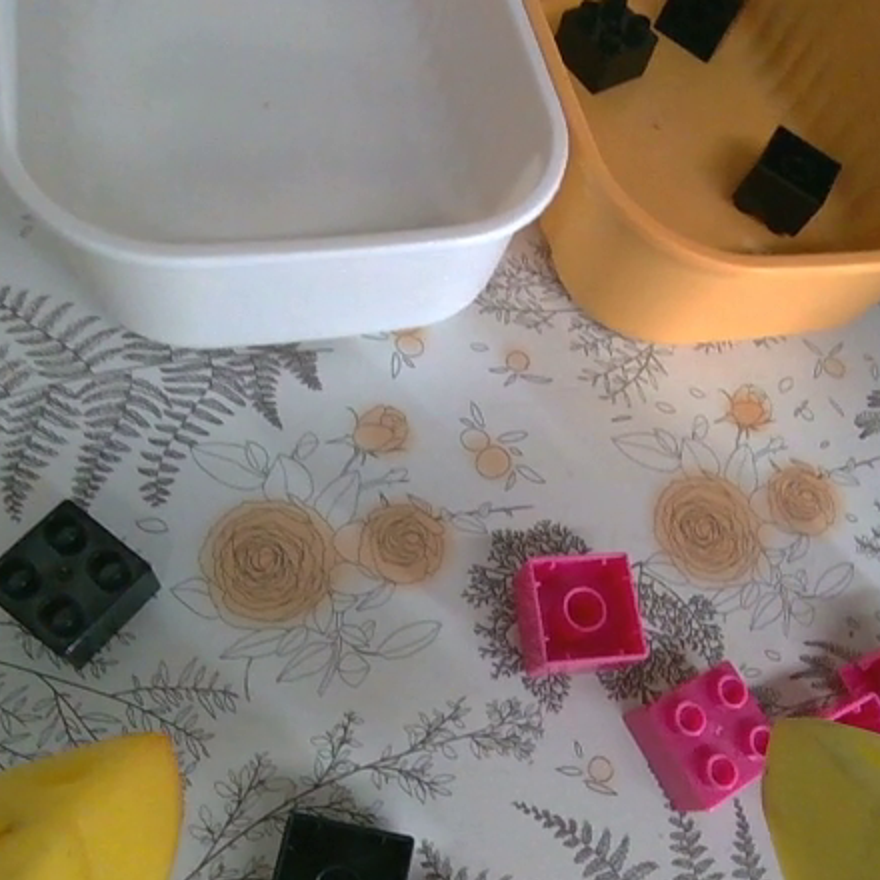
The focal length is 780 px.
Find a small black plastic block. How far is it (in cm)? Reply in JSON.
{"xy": [71, 581], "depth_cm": 20.3}
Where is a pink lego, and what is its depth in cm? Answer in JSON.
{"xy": [701, 735], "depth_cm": 21.9}
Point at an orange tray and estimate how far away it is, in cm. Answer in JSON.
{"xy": [657, 255], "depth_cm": 23.9}
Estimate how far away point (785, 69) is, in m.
0.356
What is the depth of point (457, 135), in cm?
31.3
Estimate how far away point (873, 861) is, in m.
0.070
